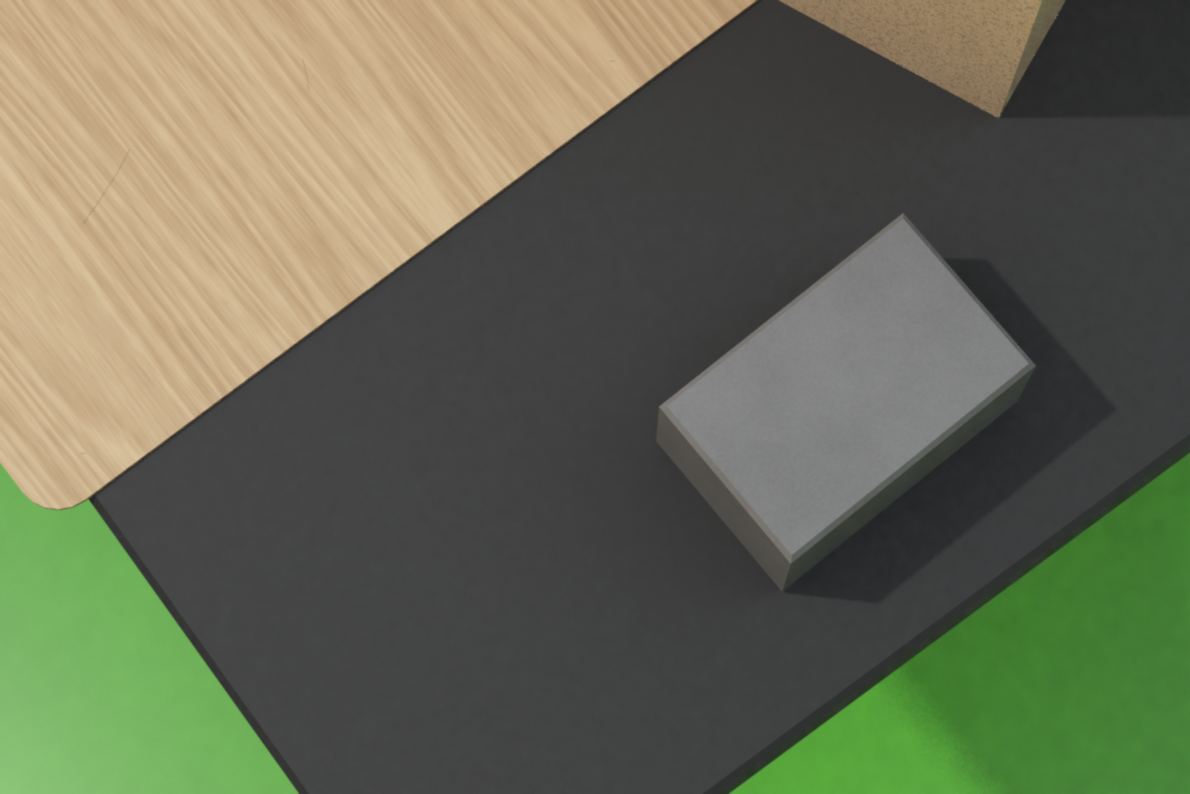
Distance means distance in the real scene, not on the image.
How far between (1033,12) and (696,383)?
121 mm

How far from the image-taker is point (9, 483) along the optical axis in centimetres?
165.0

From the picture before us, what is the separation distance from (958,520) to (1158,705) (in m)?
0.79

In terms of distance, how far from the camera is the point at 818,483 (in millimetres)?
828

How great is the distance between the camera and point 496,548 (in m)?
0.87

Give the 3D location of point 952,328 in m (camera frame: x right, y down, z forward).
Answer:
(0.088, -0.017, 0.837)

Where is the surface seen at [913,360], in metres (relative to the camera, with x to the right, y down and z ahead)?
(0.078, -0.009, 0.835)

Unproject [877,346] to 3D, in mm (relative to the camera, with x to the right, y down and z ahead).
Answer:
(69, -12, 836)

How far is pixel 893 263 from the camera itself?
841 millimetres

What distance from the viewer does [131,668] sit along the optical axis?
1629 millimetres

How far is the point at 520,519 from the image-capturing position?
868 millimetres

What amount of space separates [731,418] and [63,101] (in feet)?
0.66

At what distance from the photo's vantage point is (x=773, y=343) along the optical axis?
83.6 cm

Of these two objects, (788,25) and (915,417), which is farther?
(788,25)

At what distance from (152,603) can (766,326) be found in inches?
33.33

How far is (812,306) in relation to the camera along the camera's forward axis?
2.750 ft

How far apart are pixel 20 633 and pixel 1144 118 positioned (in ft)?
2.86

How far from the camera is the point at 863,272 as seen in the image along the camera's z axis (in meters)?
0.84
